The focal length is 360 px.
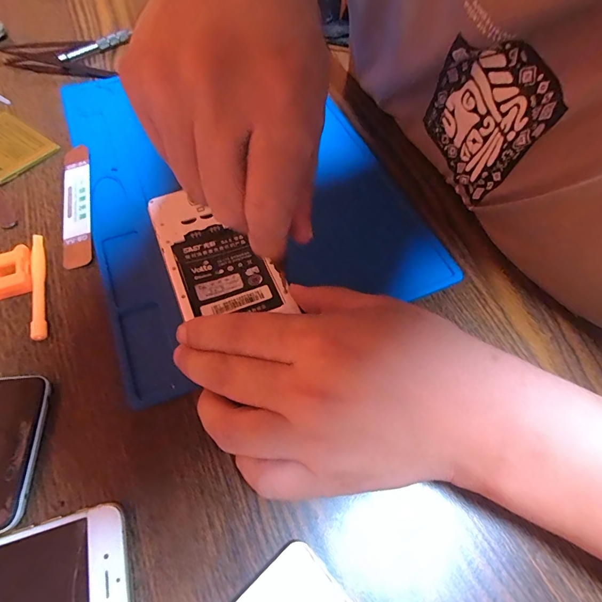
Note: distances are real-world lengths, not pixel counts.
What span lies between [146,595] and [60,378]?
124mm

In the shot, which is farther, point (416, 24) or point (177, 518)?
point (416, 24)

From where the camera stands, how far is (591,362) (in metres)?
0.230

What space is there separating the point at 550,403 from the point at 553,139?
138 mm

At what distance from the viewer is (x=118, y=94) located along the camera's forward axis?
33.5 cm

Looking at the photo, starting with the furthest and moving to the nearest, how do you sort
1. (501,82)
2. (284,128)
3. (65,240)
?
(65,240) → (501,82) → (284,128)

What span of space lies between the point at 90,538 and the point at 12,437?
69 millimetres

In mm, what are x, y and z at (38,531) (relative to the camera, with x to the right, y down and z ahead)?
(-123, 108, 170)

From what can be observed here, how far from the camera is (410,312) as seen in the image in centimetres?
17.5

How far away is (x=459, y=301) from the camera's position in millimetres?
247

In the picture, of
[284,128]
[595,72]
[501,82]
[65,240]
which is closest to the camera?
[284,128]

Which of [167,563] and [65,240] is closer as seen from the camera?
[167,563]

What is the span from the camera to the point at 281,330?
167mm

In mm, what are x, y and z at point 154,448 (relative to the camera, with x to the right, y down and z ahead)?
(-79, 80, 197)

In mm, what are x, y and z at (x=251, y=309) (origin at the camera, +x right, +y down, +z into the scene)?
(-32, 5, 233)

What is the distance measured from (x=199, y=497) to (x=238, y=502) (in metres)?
0.020

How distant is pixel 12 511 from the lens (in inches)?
6.85

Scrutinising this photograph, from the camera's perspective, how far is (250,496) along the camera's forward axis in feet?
0.617

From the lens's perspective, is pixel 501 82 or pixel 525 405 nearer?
pixel 525 405

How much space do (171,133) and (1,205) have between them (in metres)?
0.217

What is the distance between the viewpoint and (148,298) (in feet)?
0.788

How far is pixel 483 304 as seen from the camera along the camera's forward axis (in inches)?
9.71

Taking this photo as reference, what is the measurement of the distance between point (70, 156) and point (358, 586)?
1.161 feet
